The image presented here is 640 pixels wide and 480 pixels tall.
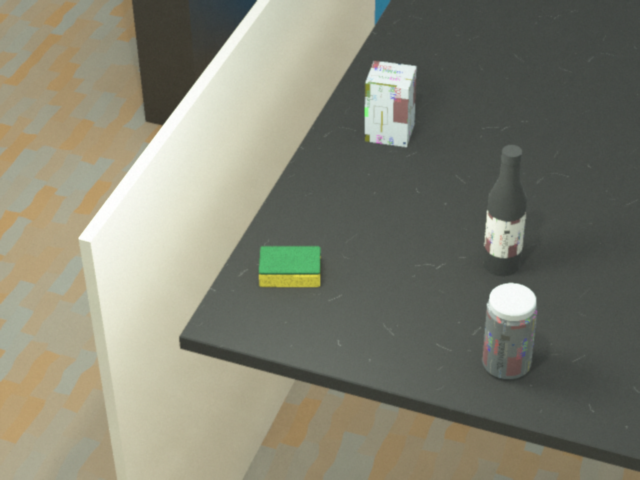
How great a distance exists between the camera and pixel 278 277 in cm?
234.6

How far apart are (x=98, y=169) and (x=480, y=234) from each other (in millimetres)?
1816

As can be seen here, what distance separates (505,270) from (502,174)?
0.181 m

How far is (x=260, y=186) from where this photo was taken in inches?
113.52

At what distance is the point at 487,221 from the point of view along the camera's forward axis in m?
2.329

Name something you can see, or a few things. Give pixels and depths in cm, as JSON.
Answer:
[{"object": "box", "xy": [390, 103], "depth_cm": 257.6}, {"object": "sponge", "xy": [289, 267], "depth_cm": 234.7}]

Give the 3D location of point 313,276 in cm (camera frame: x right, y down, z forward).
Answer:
(-1.0, 5.8, 234.3)

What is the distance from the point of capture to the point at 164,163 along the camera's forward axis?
2.400 m

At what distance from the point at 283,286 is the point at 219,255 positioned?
414 millimetres

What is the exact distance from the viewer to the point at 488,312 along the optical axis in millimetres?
2144

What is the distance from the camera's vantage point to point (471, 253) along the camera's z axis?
7.925 ft

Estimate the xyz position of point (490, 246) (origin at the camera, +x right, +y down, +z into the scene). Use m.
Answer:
(0.270, 0.010, 2.346)

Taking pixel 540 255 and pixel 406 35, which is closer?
pixel 540 255

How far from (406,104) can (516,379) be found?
23.30 inches

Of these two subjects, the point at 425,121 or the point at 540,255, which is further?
the point at 425,121

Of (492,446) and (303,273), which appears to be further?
(492,446)

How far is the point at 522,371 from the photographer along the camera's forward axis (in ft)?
7.197

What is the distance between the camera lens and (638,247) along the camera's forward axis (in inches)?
95.33
